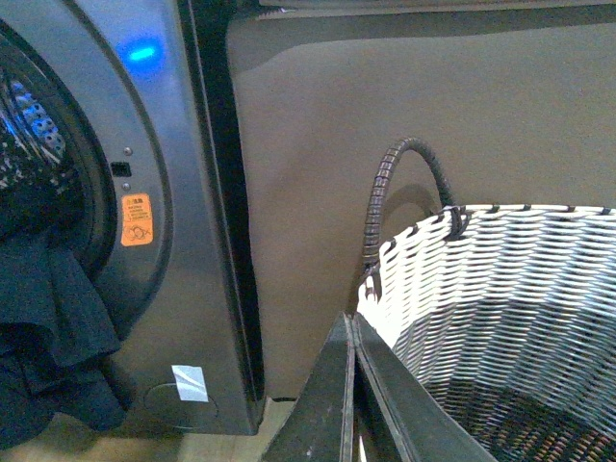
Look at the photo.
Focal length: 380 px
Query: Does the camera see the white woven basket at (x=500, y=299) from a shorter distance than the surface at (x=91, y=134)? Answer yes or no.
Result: no
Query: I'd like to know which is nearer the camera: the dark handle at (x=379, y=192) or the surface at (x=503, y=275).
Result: the dark handle at (x=379, y=192)
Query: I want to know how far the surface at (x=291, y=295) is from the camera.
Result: about 47.9 cm
